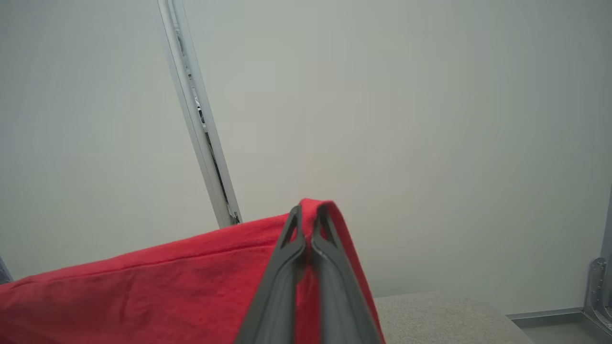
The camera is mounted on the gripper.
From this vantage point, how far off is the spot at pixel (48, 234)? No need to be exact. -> 31 in
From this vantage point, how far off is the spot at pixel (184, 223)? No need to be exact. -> 28 in
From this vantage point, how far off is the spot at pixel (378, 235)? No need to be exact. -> 25 in
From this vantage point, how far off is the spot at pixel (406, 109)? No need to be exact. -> 21 in
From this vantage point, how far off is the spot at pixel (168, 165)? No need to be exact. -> 26 in
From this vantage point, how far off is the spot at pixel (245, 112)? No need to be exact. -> 24 in
